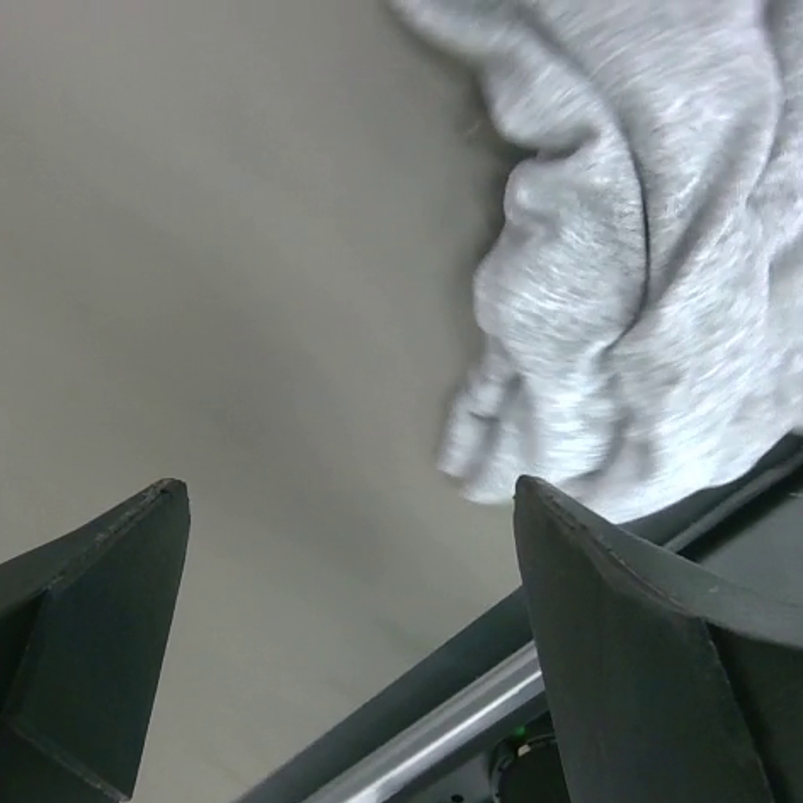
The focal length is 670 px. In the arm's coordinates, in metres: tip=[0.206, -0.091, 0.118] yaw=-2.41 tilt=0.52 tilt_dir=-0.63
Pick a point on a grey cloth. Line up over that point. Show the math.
Grey cloth: at (677, 281)
Going straight down, the gripper lands at: (385, 359)
Error right in the image ≈ 0.089 m
Error up in the image ≈ 0.036 m
Image right, in the arm's axes = (cos(yaw), sin(yaw)) = (cos(-2.41), sin(-2.41)) = (-0.744, -0.668)
Image up, in the arm's axes = (-sin(yaw), cos(yaw)) = (0.668, -0.744)
Move = error right * image right + error up * image up = 0.089 * (-0.744, -0.668) + 0.036 * (0.668, -0.744) = (-0.042, -0.086) m
Goal = tip + move = (0.206, -0.091) + (-0.042, -0.086) = (0.164, -0.177) m
Distance to move = sqrt((-0.042)^2 + (-0.086)^2) = 0.096 m
Lined up already (within 0.02 m)? 0.096 >= 0.02, so no
